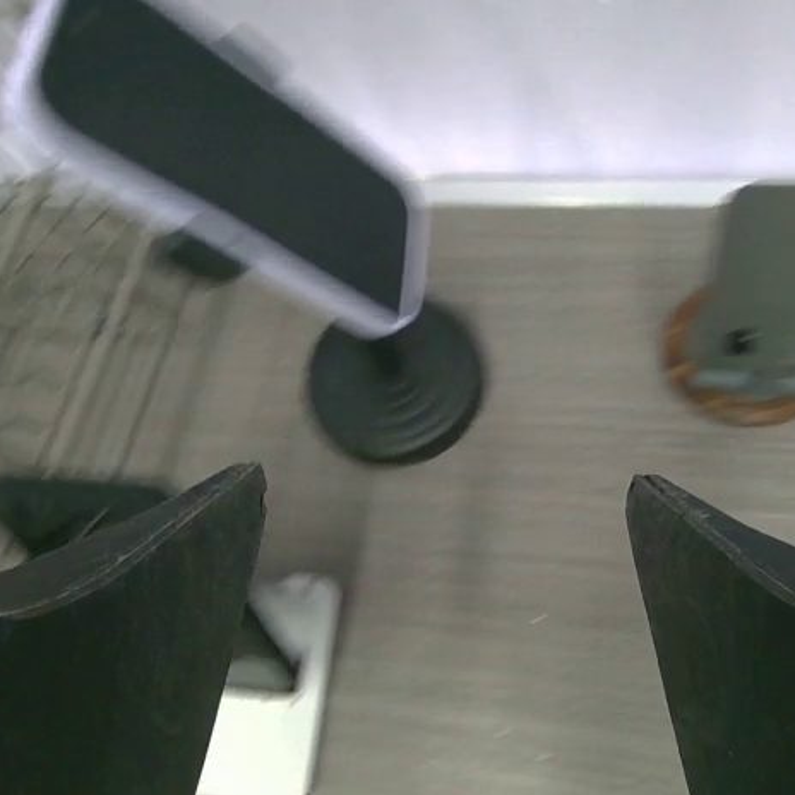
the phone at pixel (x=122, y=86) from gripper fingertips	15.4 cm
